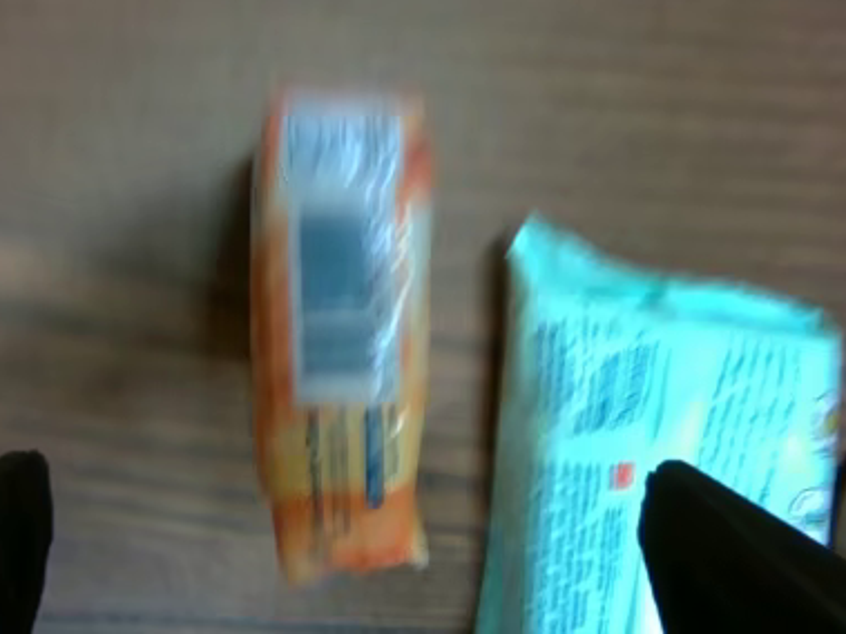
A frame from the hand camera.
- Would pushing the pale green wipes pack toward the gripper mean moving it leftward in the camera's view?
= yes
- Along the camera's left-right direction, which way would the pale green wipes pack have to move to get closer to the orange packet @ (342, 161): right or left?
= left
